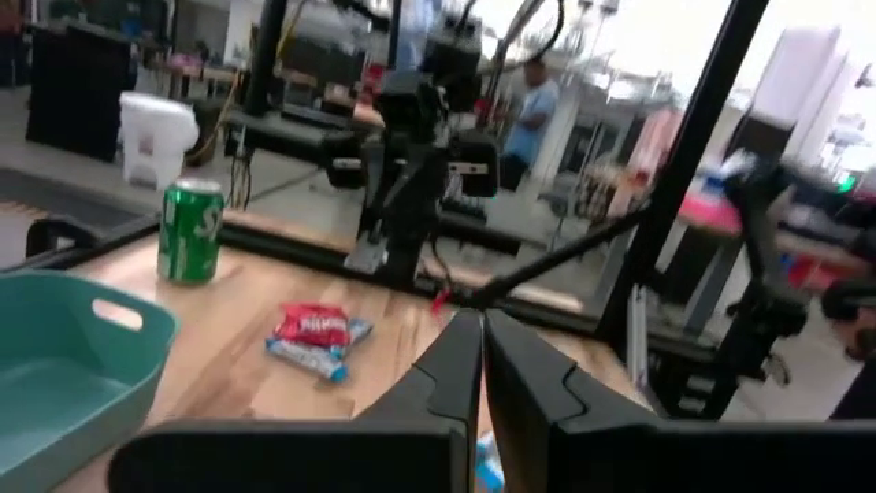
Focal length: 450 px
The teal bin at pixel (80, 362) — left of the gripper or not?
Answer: Yes
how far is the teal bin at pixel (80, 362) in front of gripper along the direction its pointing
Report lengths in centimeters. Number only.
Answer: 21.1
